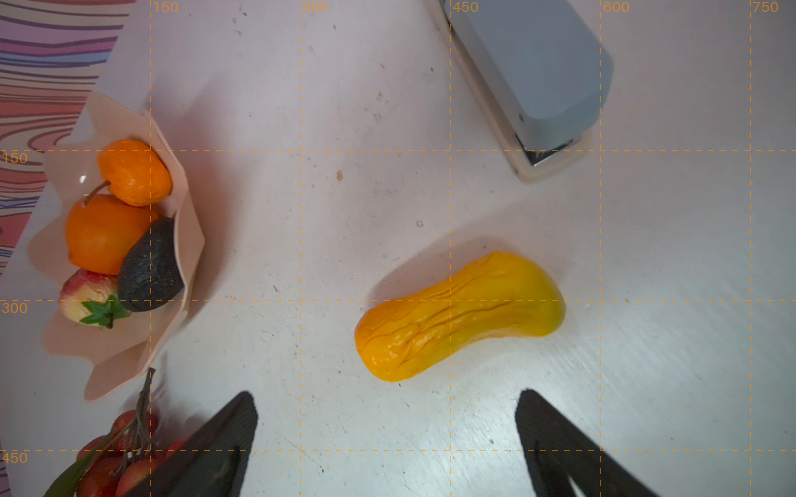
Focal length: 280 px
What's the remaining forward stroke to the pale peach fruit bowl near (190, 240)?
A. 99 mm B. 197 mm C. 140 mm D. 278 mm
C.
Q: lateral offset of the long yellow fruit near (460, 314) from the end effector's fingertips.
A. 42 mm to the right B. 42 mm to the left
A.
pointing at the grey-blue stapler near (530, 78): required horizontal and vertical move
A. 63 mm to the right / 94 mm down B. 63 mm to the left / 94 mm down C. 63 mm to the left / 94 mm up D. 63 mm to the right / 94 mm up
D.
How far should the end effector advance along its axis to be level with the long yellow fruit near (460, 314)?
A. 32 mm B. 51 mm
B.
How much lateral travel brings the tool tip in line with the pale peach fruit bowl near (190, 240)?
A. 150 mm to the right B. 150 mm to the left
B.
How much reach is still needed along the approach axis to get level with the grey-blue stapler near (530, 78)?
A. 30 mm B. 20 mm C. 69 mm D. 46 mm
C.
